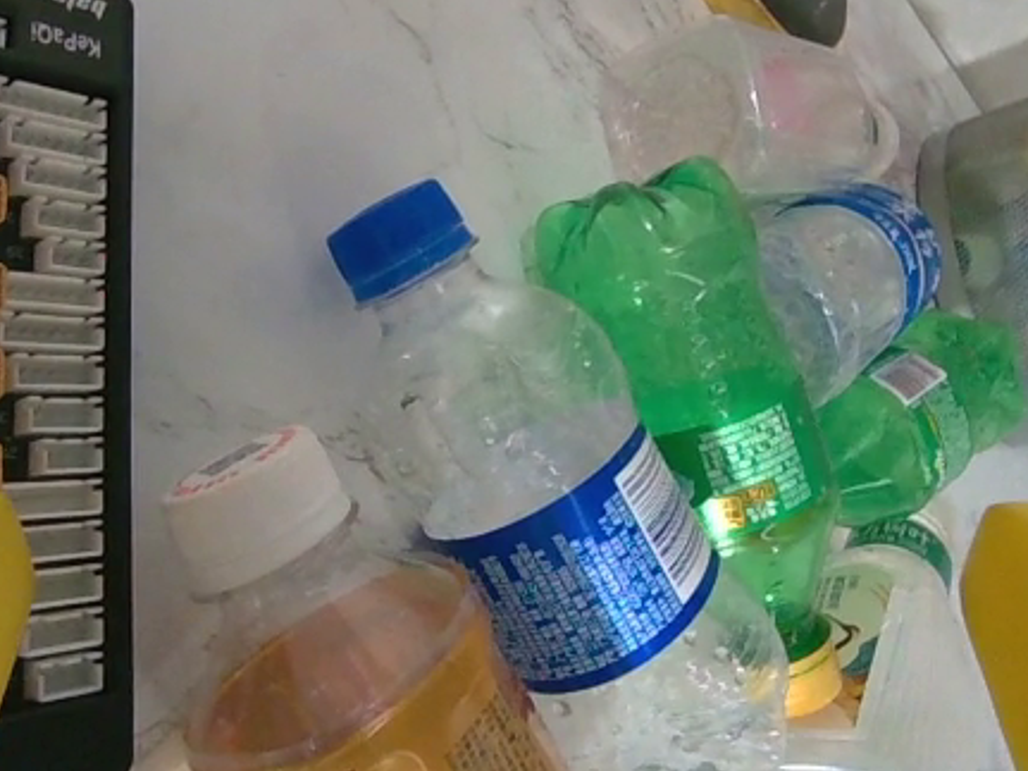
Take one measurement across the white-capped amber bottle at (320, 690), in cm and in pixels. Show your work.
Physical span ≈ 5.4 cm
Edge pixels: (188, 759), (480, 607)
Span in the image = sqrt((480 - 188)^2 + (759 - 607)^2) = 329 px
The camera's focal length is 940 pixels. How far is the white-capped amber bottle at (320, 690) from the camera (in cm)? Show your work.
Distance from the camera = focal length * physical span / span in the image = 940 * 5.4 / 329 = 15.4 cm
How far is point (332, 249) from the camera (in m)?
0.214
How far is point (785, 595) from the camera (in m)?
0.261
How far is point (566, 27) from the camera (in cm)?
32.8
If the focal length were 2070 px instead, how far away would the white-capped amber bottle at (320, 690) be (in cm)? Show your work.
Distance from the camera = focal length * physical span / span in the image = 2070 * 5.4 / 329 = 34.0 cm
